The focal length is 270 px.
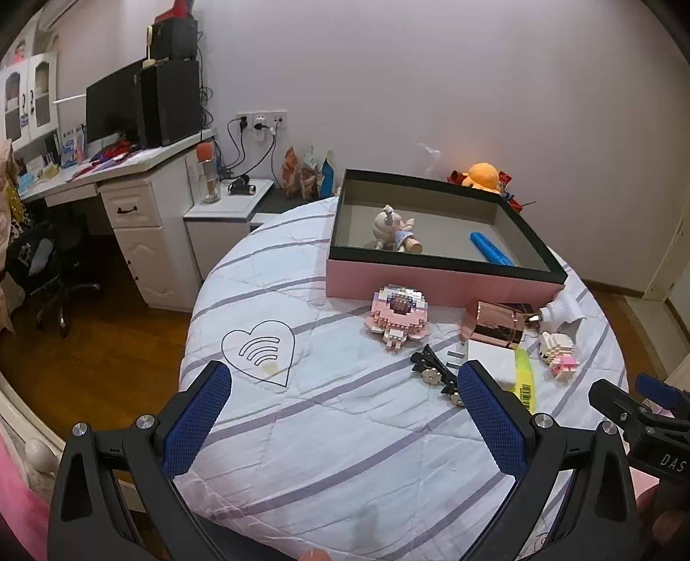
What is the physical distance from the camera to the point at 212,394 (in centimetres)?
8.9

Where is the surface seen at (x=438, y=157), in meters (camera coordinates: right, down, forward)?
(0.387, -0.511, 1.007)

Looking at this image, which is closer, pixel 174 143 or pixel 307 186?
pixel 174 143

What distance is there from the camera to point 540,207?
1.223 meters

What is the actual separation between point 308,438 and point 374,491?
5.9cm

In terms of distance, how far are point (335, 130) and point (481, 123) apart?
685 mm

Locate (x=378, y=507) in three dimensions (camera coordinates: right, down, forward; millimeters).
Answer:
(22, 144, 128)

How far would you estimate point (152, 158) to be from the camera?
2.294 feet

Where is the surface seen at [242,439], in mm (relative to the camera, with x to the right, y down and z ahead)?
(-72, 111, 158)

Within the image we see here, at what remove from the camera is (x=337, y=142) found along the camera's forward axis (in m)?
1.135

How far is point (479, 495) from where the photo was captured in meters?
0.129

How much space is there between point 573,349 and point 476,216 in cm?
30.0

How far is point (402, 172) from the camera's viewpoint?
3.937 ft

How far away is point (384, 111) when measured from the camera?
3.366ft

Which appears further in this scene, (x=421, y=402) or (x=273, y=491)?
(x=421, y=402)

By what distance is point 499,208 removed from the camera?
421mm

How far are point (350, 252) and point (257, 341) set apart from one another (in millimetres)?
114

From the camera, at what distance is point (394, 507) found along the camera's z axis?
0.128 m

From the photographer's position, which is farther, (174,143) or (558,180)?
(558,180)

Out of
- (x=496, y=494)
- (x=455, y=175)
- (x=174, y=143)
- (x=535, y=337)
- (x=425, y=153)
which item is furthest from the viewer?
(x=455, y=175)

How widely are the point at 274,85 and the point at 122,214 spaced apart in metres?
0.840

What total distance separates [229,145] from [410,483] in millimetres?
1412

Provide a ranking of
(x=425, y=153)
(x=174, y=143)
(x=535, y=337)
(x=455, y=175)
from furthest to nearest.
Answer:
1. (x=455, y=175)
2. (x=425, y=153)
3. (x=174, y=143)
4. (x=535, y=337)
